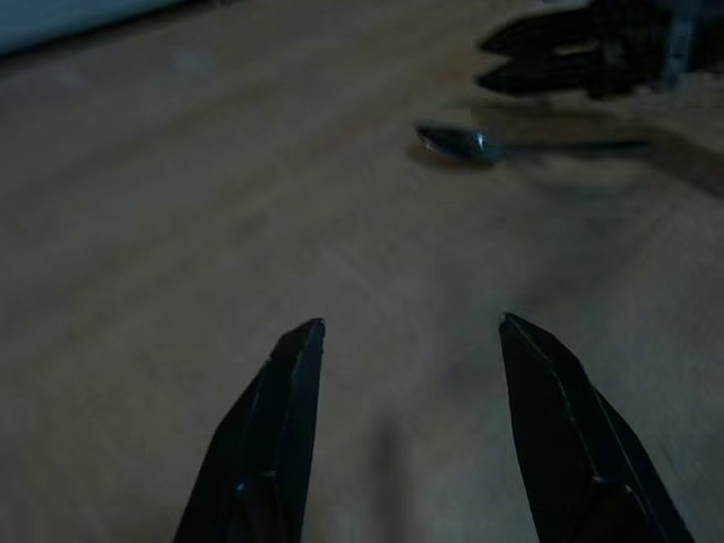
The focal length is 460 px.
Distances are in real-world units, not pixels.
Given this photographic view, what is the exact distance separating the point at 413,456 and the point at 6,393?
167mm

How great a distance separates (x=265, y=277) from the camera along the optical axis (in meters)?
0.231

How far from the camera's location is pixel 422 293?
22.9cm

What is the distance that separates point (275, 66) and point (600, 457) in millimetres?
378

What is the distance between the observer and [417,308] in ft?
0.732

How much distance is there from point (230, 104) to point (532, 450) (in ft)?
1.045

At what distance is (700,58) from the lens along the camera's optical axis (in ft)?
0.878

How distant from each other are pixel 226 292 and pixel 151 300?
36mm

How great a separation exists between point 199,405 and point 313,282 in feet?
0.256

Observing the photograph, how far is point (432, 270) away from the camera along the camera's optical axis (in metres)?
0.239

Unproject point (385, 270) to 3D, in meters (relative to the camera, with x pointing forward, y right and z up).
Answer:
(0.237, 0.011, 0.000)

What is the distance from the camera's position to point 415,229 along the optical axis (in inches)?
10.15

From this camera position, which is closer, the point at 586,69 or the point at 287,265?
the point at 287,265

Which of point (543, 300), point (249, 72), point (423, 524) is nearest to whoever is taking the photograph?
point (423, 524)

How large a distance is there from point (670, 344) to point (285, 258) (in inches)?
7.63

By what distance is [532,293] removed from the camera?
0.234 m

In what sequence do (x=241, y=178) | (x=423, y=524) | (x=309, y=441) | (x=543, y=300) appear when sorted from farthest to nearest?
(x=241, y=178), (x=543, y=300), (x=423, y=524), (x=309, y=441)

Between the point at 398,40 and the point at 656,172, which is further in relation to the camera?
the point at 398,40

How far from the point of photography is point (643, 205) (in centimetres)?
28.3

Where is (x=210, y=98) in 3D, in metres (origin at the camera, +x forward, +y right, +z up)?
(0.336, -0.113, 0.127)

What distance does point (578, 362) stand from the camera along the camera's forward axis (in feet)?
0.274

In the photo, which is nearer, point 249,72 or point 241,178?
point 241,178

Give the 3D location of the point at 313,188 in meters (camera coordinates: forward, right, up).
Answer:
(0.275, -0.030, 0.050)
